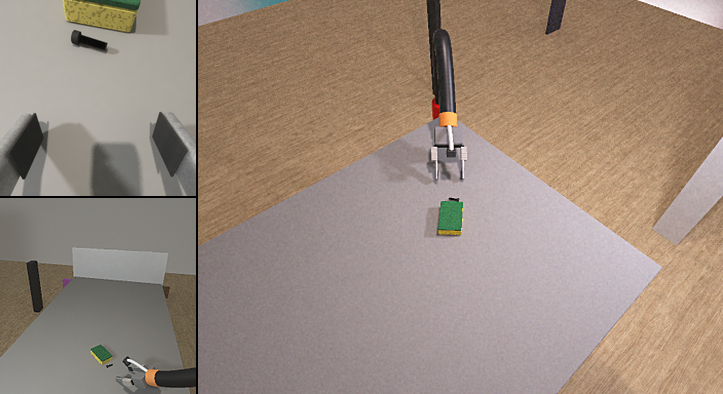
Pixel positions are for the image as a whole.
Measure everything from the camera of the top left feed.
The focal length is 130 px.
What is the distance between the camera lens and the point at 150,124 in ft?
0.360

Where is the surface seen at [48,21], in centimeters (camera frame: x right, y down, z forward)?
(-5.4, -8.3, 14.8)

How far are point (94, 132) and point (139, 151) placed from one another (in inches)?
1.49

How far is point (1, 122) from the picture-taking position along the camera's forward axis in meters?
0.101

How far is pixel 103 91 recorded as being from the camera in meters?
0.119

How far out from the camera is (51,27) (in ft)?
0.475

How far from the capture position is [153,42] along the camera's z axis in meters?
0.148

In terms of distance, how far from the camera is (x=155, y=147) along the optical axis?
0.336 feet

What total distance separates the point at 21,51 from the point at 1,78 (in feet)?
0.108

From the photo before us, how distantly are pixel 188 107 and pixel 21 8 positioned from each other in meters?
0.203

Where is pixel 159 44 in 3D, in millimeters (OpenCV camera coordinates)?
(69, -59, 148)

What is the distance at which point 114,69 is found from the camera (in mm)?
129

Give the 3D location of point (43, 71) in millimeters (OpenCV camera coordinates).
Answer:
(-49, -24, 122)

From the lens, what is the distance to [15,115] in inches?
4.11

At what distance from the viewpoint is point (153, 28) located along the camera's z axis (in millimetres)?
157
